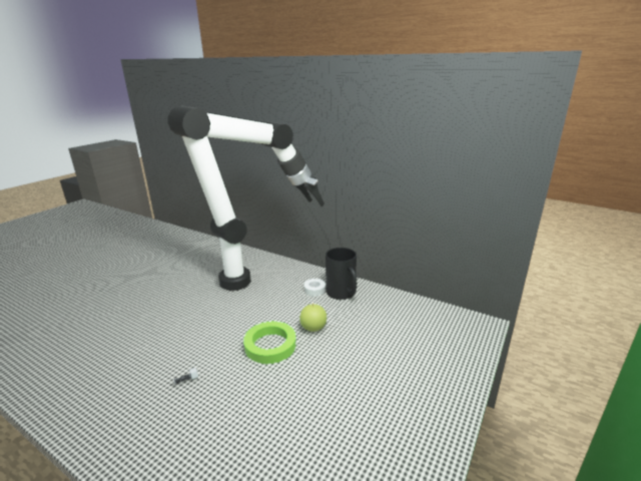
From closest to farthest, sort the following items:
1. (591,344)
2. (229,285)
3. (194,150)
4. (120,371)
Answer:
(120,371) → (194,150) → (229,285) → (591,344)

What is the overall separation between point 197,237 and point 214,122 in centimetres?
58.5

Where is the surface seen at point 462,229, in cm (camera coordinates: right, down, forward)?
(45.2, -3.4, 123.7)

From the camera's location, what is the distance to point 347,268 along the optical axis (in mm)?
966

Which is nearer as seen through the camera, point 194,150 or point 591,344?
point 194,150

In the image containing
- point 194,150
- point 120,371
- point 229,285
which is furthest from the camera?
point 229,285

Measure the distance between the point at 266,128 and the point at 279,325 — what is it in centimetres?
49.5

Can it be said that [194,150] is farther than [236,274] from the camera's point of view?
No

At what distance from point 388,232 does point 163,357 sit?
2.786 feet

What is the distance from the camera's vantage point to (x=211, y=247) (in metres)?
1.299

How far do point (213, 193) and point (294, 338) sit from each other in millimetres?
391

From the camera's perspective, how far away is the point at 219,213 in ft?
3.151

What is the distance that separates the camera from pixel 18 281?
1116mm

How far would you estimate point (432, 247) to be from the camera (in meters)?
1.314

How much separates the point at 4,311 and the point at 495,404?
5.118 feet

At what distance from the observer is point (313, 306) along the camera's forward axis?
88.0cm

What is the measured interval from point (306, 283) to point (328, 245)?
0.518 m

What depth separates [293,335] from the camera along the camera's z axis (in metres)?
0.843

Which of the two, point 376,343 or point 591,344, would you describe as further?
point 591,344

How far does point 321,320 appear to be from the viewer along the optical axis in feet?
2.833

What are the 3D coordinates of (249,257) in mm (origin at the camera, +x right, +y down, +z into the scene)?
(-224, 52, 1229)

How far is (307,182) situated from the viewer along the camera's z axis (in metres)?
1.119

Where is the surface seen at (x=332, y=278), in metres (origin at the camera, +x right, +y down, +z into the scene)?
(0.029, 0.095, 0.986)
